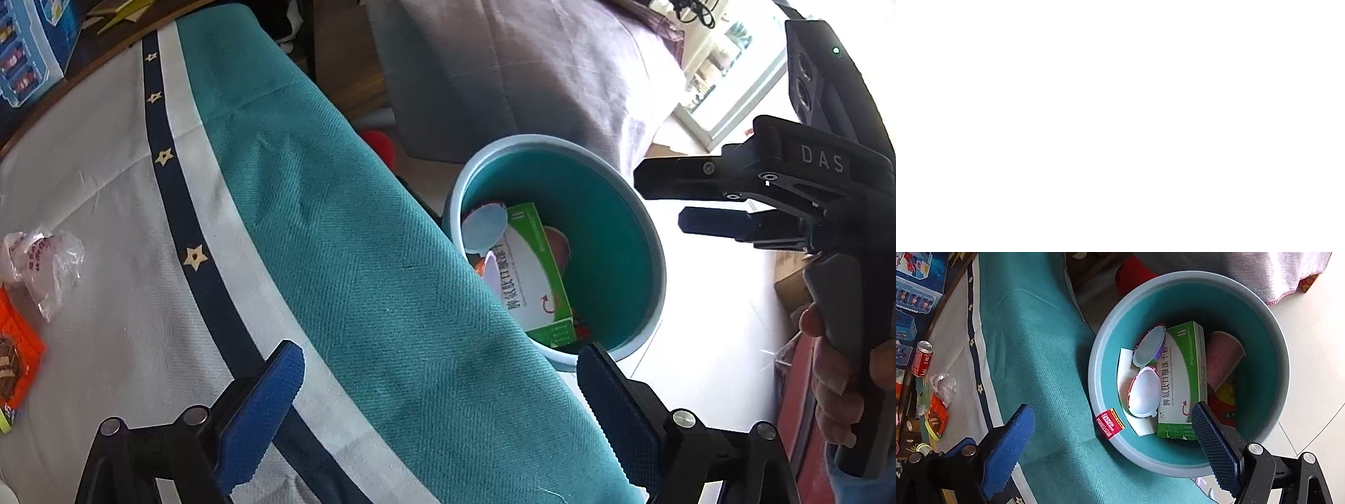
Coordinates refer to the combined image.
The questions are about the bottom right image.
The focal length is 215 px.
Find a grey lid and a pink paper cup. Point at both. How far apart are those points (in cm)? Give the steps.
Grey lid: at (1149, 347), depth ~ 30.4 cm
Pink paper cup: at (1223, 356), depth ~ 29.3 cm
Offset across the image ~ 11.4 cm
Depth offset = 30.4 - 29.3 = 1.1 cm
Total distance = sqrt(offset across the image**2 + depth offset**2) = sqrt(11.4**2 + 1.1**2) = 11.5 cm
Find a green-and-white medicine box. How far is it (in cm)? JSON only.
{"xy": [1181, 378], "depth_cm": 27.8}
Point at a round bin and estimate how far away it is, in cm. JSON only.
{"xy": [1190, 277], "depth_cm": 22.8}
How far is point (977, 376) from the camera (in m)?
0.292
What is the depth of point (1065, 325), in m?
0.329
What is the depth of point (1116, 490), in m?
0.190
